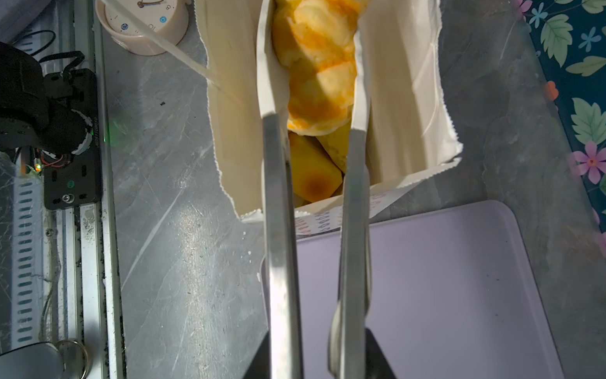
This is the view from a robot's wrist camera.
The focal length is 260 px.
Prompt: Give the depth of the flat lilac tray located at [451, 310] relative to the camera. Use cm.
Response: 35.8 cm

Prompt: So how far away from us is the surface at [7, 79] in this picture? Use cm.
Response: 28.7 cm

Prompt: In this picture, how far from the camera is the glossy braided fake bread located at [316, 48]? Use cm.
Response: 12.6 cm

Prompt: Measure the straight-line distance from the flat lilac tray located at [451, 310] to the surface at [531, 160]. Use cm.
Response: 26.3 cm

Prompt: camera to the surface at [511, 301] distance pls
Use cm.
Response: 35.9 cm

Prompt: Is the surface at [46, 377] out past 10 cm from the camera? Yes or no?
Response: Yes

